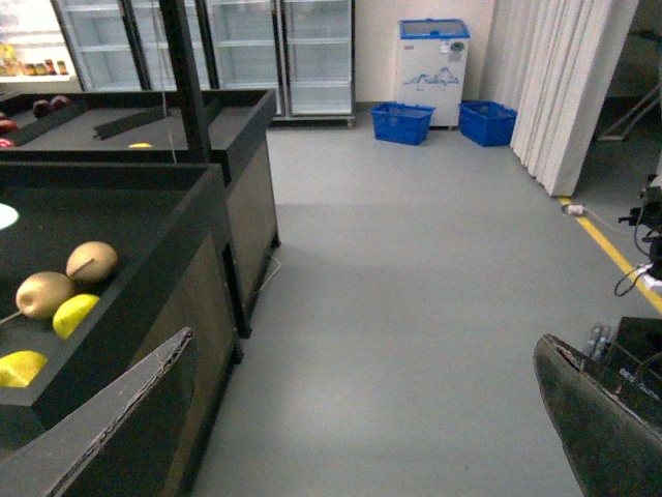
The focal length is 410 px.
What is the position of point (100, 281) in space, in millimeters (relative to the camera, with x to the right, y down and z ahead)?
(-440, 53, 781)

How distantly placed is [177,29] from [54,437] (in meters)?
1.11

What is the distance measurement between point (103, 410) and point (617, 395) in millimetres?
93

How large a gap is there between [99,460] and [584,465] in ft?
0.30

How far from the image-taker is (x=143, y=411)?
0.08 metres

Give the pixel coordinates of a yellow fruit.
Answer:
[78,314]

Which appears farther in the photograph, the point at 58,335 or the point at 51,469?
the point at 58,335

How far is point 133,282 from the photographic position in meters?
0.68

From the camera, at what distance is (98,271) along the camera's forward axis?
768 millimetres

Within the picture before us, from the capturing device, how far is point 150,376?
0.08 metres

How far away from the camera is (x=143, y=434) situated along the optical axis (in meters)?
0.08

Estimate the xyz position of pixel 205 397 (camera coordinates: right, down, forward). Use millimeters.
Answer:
(-314, 357, 1021)

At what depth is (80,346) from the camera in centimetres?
54.2

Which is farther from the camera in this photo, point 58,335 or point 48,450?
point 58,335

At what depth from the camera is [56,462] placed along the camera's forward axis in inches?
2.38

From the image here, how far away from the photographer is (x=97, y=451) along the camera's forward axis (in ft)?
0.21
